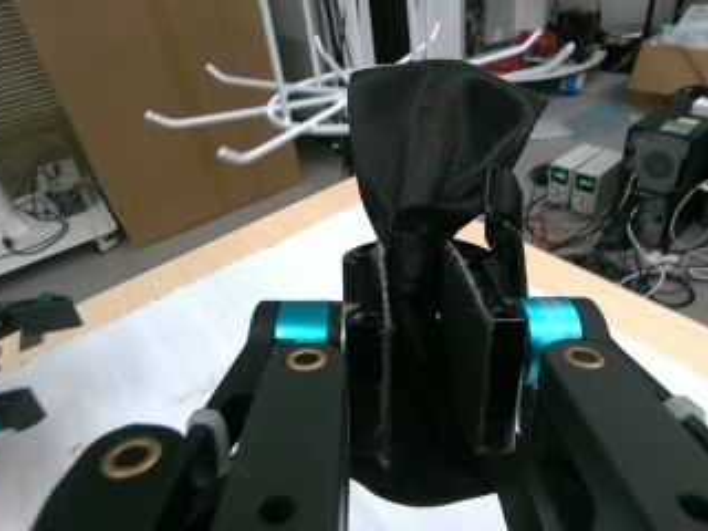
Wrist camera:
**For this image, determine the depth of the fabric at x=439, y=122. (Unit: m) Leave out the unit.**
0.110

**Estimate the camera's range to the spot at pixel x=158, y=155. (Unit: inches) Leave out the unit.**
73.7

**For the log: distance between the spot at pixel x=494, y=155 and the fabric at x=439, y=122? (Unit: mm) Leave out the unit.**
15

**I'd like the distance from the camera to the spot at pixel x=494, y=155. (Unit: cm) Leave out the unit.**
10.8

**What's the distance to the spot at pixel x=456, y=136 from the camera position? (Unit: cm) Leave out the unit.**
10.9

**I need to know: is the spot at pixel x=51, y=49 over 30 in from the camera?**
yes

